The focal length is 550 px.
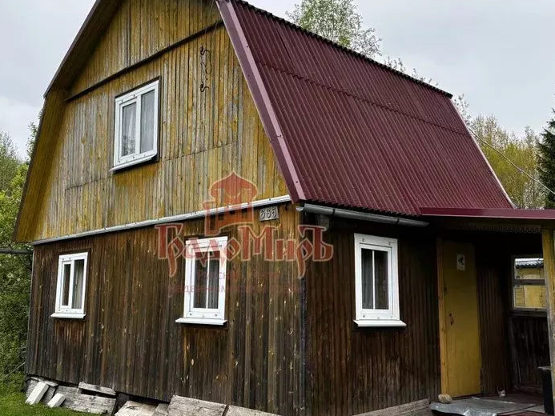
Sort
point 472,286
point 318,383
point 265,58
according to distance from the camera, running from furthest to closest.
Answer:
point 472,286 > point 265,58 > point 318,383

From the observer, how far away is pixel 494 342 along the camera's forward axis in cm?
873

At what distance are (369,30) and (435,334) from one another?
1710 centimetres

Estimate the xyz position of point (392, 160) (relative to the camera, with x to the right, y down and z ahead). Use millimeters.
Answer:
(1587, -659, 7738)

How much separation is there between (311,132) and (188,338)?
319 centimetres

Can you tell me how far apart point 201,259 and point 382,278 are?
2.40 m

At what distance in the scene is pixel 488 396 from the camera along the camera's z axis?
26.6 feet

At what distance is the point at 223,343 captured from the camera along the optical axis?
22.4 ft

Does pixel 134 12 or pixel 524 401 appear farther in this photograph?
pixel 134 12

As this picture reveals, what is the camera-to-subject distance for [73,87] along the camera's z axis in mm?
10524

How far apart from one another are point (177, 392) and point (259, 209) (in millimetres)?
2853

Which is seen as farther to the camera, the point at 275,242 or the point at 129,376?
the point at 129,376

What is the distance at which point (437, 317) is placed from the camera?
7.69 meters

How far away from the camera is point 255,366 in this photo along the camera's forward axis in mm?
6394

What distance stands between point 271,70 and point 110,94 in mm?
3750

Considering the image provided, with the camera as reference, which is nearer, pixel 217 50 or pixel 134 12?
pixel 217 50

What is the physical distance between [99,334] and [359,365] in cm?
466

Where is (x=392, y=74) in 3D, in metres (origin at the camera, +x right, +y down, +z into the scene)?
(2.04, -2.39, 9.99)

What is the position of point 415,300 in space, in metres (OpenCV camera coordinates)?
(1.85, 1.24, 7.43)

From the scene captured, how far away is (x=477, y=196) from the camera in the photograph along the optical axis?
908cm

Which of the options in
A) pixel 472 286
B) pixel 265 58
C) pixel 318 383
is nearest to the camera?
pixel 318 383

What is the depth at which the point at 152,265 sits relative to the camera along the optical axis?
815 cm

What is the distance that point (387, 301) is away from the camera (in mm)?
7068
